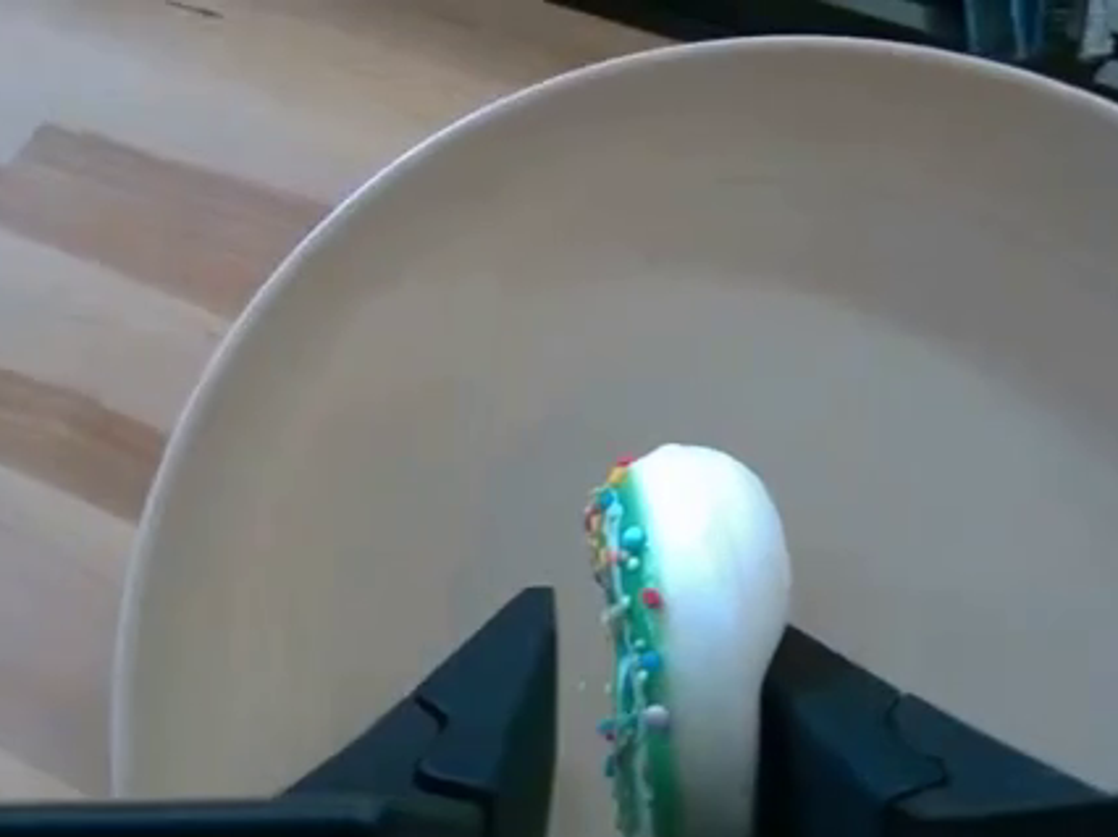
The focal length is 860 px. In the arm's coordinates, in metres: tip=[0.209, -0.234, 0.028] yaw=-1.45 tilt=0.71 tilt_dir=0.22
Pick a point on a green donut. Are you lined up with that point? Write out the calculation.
Green donut: pixel (681, 659)
Going straight down, the gripper lands at: (640, 621)
Error right in the image ~ 0.003 m
Error up in the image ~ -0.008 m
Image right, in the arm's axes = (cos(yaw), sin(yaw)) = (cos(-1.45), sin(-1.45)) = (0.121, -0.993)
Image up, in the arm's axes = (-sin(yaw), cos(yaw)) = (0.993, 0.121)
Move = error right * image right + error up * image up = 0.003 * (0.121, -0.993) + (-0.008) * (0.993, 0.121) = (-0.008, -0.004) m
Goal = tip + move = (0.209, -0.234) + (-0.008, -0.004) = (0.201, -0.238) m
Length of the move = sqrt((-0.008)**2 + (-0.004)**2) = 0.009 m
Lined up (within 0.02 m)? 0.009 < 0.02, so yes
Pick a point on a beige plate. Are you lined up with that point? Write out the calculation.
Beige plate: pixel (363, 345)
Going straight down, the gripper lands at: (640, 621)
Error right in the image ~ -0.046 m
Error up in the image ~ 0.052 m
Image right, in the arm's axes = (cos(yaw), sin(yaw)) = (cos(-1.45), sin(-1.45)) = (0.121, -0.993)
Image up, in the arm's axes = (-sin(yaw), cos(yaw)) = (0.993, 0.121)
Move = error right * image right + error up * image up = -0.046 * (0.121, -0.993) + 0.052 * (0.993, 0.121) = (0.046, 0.052) m
Goal = tip + move = (0.209, -0.234) + (0.046, 0.052) = (0.255, -0.182) m
Length of the move = sqrt(0.046**2 + 0.052**2) = 0.069 m
Lined up (within 0.02 m)? 0.069 >= 0.02, so no
